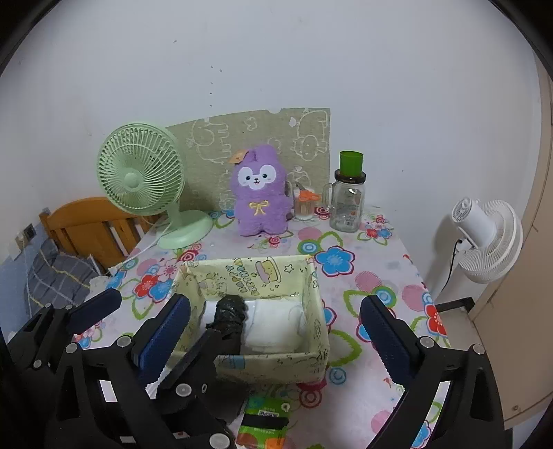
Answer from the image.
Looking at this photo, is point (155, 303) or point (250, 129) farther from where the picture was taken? Point (250, 129)
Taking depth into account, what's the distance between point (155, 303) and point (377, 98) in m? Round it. 0.70 metres
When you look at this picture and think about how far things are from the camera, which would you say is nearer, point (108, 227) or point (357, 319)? Point (357, 319)
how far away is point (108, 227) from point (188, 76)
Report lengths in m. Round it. 0.67 metres
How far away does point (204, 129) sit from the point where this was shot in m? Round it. 0.50 metres
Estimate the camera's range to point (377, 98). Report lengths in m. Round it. 0.42 metres
